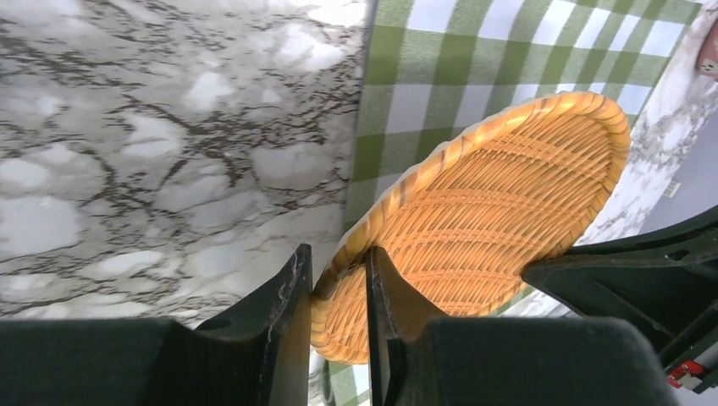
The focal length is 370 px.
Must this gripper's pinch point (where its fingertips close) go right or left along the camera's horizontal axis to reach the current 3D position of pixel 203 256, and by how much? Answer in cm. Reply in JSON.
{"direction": "left", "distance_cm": 6.1}

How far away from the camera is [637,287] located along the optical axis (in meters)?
0.20

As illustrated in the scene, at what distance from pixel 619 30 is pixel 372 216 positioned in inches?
10.41

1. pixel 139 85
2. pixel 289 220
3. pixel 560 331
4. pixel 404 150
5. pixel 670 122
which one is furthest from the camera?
pixel 670 122

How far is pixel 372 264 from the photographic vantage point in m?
0.12

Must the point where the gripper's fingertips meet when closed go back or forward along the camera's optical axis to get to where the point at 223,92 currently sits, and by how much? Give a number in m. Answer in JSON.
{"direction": "back", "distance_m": 0.020}

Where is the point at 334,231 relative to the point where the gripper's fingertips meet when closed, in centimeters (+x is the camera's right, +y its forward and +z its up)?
(-0.8, 4.7, 0.6)

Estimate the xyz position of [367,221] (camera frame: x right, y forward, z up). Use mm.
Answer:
(2, 134, -5)

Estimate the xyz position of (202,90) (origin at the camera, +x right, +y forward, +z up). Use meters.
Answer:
(-0.055, 0.125, 0.040)

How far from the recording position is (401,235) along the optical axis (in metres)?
0.16

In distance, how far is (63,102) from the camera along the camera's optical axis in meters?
0.10

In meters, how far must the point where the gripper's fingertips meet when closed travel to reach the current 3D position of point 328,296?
0.02

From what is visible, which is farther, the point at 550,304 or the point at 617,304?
the point at 550,304

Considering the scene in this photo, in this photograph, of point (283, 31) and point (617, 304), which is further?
point (617, 304)

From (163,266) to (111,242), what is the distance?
0.075ft

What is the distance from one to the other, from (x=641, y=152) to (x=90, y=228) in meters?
0.55

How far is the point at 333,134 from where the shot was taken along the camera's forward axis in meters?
0.17

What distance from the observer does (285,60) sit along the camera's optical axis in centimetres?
13.7

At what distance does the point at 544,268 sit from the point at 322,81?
0.18m

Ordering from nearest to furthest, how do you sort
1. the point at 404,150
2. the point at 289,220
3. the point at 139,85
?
the point at 139,85 < the point at 289,220 < the point at 404,150

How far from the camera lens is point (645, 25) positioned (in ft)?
0.94

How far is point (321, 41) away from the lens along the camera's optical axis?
14.1 centimetres

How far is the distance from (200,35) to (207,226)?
7.3cm

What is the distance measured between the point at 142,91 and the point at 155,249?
6.1 centimetres

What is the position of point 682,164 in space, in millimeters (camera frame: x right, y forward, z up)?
(553, 628, 73)

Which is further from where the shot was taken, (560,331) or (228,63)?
(228,63)

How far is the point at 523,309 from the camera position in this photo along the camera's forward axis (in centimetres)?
47.0
